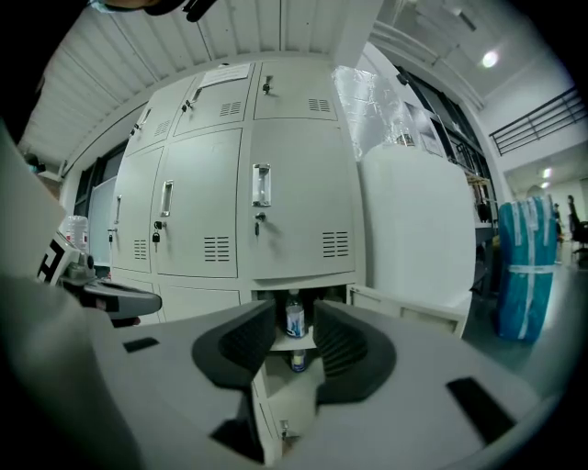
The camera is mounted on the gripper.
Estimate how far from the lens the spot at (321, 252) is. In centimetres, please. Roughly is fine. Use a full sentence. The estimated depth of the spot at (321, 252) from the camera is 32 cm.
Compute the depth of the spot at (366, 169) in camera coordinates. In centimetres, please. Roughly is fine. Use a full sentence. In camera coordinates, the spot at (366, 169) has a depth of 35 cm.
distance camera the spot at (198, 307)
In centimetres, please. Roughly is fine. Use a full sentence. The spot at (198, 307) has a depth from the camera of 30 cm.
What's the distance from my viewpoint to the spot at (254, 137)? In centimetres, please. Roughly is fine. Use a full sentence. As far as I can tell, the spot at (254, 137) is 33 cm from the camera.
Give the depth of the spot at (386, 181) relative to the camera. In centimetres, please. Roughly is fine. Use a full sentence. The spot at (386, 181) sits 31 cm from the camera.
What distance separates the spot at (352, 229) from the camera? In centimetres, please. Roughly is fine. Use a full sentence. The spot at (352, 229) lies at roughly 33 cm from the camera.
